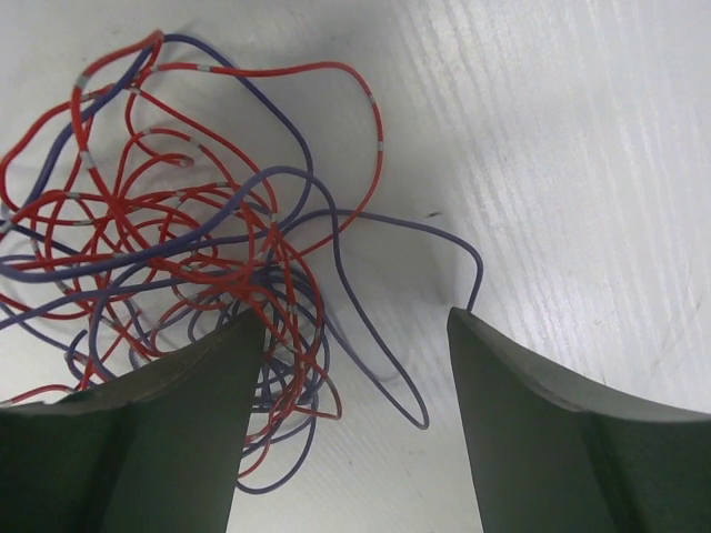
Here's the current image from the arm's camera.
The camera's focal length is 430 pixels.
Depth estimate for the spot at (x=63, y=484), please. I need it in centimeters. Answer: 5.4
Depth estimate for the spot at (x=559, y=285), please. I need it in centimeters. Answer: 15.2
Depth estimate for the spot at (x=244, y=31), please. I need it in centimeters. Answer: 11.7
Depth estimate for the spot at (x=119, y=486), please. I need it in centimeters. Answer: 6.2
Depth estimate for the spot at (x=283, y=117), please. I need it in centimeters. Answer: 12.7
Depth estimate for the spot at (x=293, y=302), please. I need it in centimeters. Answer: 15.0
